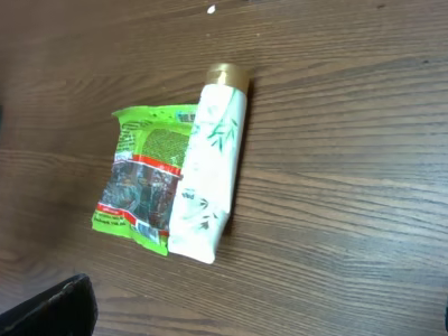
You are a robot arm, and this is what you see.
The length of the white bottle near (206, 186) is about 20.5 cm.
Width-wise, the white bottle near (206, 186) comes in at 5.2 cm.
The distance between the camera and the green packet comes out to 42.0 cm.
The white bottle near (206, 186) lies at roughly 36.9 cm from the camera.
